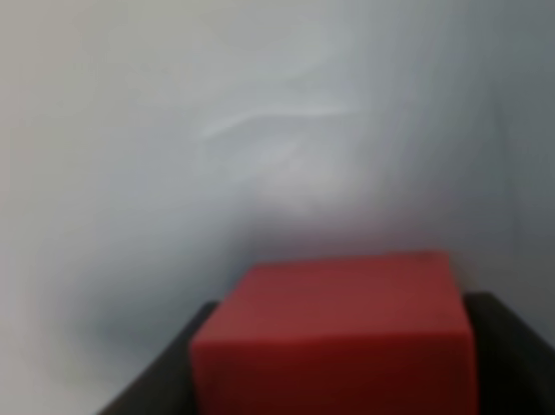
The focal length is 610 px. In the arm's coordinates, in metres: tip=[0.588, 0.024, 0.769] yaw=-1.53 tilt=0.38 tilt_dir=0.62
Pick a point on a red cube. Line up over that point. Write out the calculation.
Red cube: at (331, 331)
Where the gripper would land: (335, 327)
Gap right in the image ≈ 0.002 m
Gap up in the image ≈ 0.006 m
Image right, in the arm's axes = (cos(yaw), sin(yaw)) = (cos(-1.53), sin(-1.53)) = (0.041, -0.999)
Image up, in the arm's axes = (-sin(yaw), cos(yaw)) = (0.999, 0.041)
Move = gap right * image right + gap up * image up = 0.002 * (0.041, -0.999) + 0.006 * (0.999, 0.041) = (0.006, -0.002) m
Target = tip + move = (0.588, 0.024) + (0.006, -0.002) = (0.594, 0.022) m
Distance to move = sqrt(0.006^2 + (-0.002)^2) = 0.006 m
Already lined up (within 0.02 m)? 0.006 < 0.02, so yes
